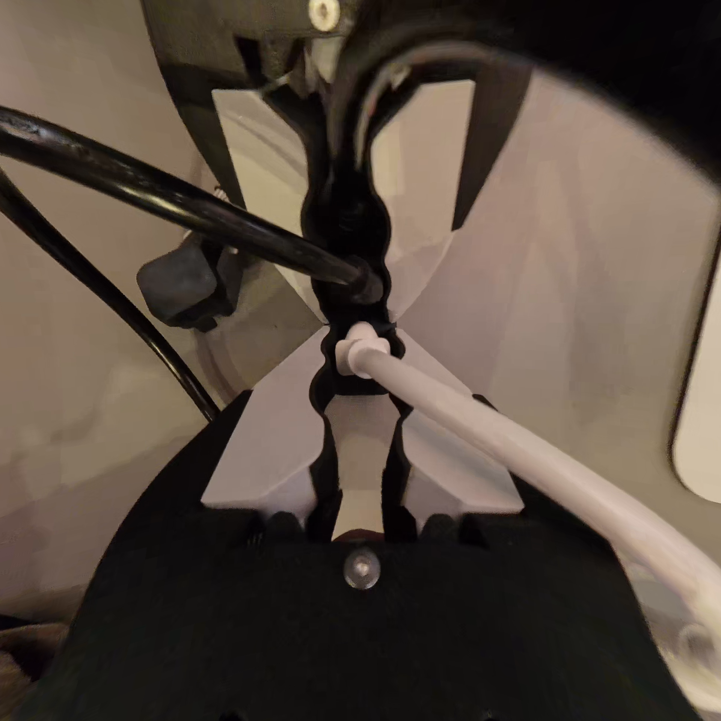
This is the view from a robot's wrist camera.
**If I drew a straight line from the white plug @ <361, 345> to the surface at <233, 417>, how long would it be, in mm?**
47 millimeters.

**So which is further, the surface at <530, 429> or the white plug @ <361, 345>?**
The surface at <530, 429>.

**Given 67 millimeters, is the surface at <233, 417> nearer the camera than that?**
No.

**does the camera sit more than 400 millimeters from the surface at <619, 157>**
No.

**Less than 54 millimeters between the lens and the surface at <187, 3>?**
No.

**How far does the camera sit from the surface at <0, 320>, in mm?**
189 millimeters.

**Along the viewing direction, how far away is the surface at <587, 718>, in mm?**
36 millimeters.

